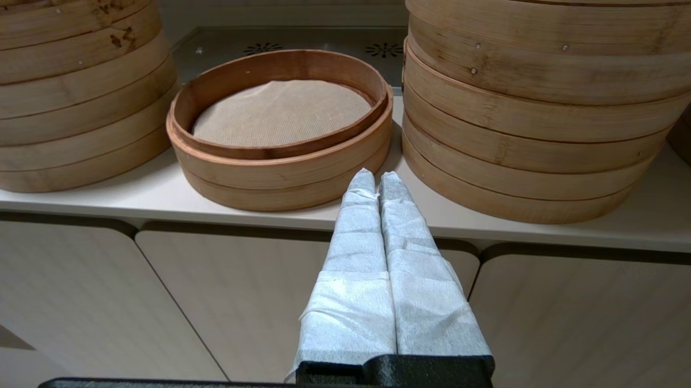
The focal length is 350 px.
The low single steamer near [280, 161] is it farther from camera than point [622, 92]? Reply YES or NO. YES
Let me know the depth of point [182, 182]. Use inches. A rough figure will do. approx. 17 in
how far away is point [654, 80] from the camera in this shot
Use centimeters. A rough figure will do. approx. 26 cm
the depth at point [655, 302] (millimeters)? approx. 391 mm
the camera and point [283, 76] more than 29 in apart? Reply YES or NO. NO
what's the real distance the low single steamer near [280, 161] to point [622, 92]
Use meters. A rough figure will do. approx. 0.29 m
